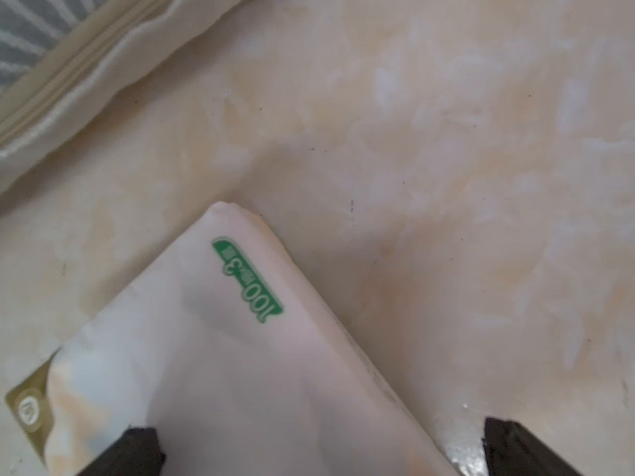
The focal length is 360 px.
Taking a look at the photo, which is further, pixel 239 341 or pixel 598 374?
pixel 598 374

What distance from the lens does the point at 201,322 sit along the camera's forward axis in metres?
0.100

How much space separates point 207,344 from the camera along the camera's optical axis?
0.325ft

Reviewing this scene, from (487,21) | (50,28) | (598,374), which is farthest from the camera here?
(487,21)

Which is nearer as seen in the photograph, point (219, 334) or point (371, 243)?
point (219, 334)

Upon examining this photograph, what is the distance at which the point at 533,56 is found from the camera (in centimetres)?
16.6

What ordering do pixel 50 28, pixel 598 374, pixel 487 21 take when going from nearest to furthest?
pixel 50 28
pixel 598 374
pixel 487 21

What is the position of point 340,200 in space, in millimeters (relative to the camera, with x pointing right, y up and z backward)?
(10, 16, -161)

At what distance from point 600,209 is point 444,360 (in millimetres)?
92

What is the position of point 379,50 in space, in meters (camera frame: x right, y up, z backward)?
(0.029, 0.082, -0.170)

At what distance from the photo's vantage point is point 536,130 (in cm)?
16.1

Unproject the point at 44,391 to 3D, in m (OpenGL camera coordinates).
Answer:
(-0.078, -0.041, -0.100)

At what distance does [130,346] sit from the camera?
0.101 metres

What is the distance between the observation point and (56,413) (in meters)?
0.099

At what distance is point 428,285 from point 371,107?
0.080 m

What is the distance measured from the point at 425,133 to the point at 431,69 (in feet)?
0.096

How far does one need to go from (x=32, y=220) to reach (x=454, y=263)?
0.194 meters

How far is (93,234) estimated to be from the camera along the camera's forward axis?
0.165 metres

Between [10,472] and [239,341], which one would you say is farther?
[10,472]

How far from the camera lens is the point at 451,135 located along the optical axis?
0.162m

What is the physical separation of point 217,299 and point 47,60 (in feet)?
0.219

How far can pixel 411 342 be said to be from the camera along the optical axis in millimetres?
150

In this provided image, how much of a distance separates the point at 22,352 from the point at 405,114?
20.0 cm
